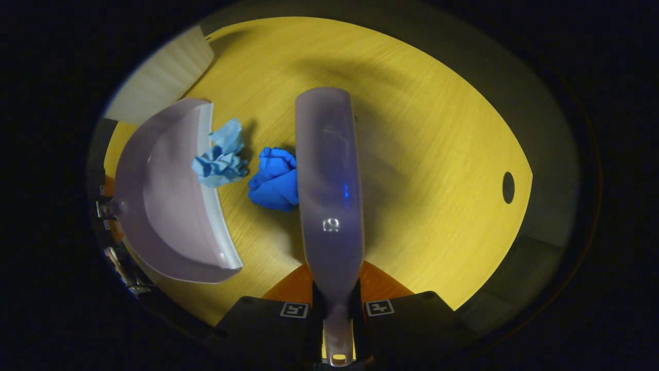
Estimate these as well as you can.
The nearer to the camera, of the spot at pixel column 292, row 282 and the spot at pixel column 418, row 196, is the spot at pixel column 292, row 282.
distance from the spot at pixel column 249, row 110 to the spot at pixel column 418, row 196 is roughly 8.3 inches
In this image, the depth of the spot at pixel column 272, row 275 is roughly 6.0 inches.
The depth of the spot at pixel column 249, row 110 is 5.9 inches.
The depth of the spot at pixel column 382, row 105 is 6.0 inches.
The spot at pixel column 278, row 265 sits 6.0 inches from the camera.
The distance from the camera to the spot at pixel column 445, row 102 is 6.0 inches.
